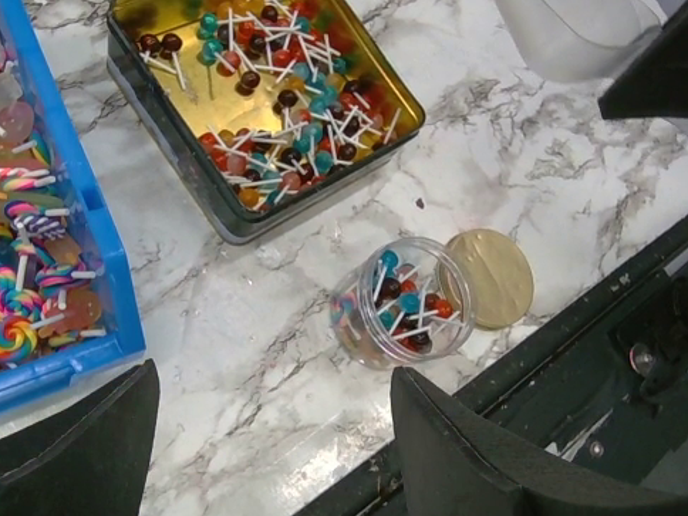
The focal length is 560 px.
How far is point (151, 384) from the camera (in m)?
0.14
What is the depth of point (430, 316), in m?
0.39
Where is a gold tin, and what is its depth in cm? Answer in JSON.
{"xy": [169, 6], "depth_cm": 40.1}
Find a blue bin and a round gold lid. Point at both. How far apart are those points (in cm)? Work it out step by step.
Blue bin: at (4, 390), depth: about 27.7 cm
Round gold lid: at (491, 259), depth: about 45.2 cm
Offset across the image: about 31.4 cm
Depth offset = 45.2 - 27.7 = 17.5 cm
Distance = sqrt(offset across the image^2 + depth offset^2) = sqrt(31.4^2 + 17.5^2) = 35.9 cm
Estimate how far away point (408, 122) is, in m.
0.42
